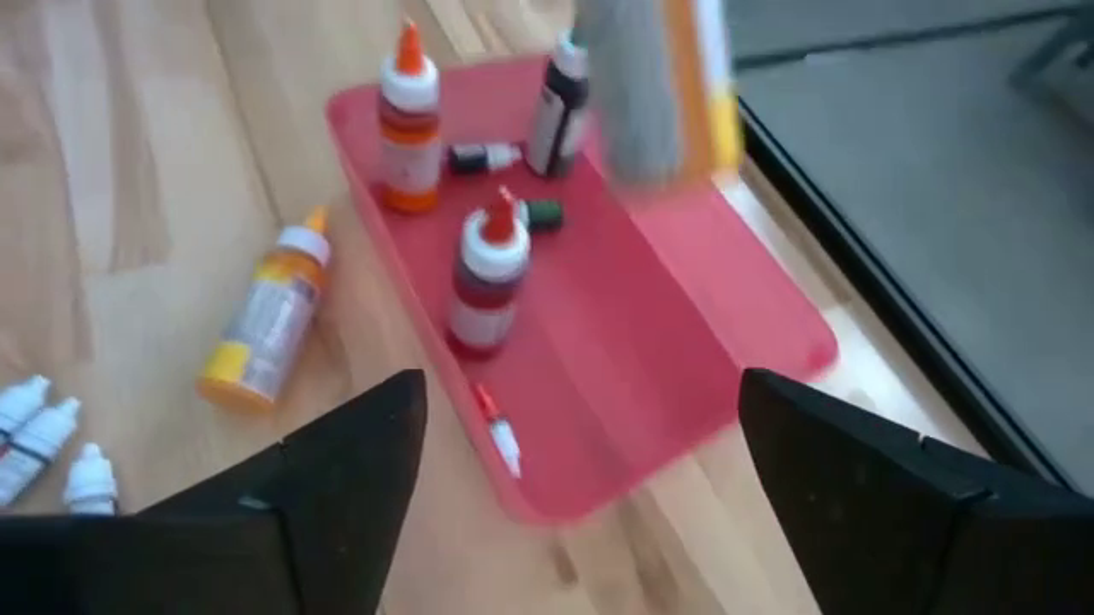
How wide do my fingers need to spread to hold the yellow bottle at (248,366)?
31 mm.

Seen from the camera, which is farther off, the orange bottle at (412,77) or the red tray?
The red tray.

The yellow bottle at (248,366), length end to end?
115 mm.

